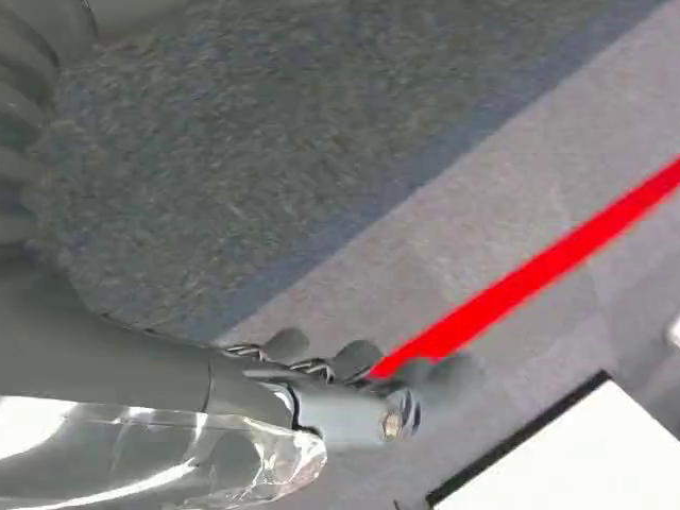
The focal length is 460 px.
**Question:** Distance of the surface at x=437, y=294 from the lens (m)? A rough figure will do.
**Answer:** 1.52

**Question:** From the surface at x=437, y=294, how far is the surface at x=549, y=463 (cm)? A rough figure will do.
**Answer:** 114

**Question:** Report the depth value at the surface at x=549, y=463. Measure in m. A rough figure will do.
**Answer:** 2.04

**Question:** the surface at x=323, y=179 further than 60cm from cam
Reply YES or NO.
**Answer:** YES

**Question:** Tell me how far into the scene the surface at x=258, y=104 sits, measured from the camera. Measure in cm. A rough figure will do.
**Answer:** 106

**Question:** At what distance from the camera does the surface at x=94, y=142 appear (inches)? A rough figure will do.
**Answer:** 38

